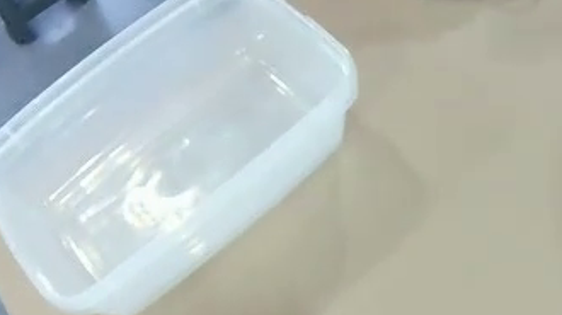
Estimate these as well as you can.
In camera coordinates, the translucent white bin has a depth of 64.2 cm.
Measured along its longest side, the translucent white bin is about 33.0 cm.
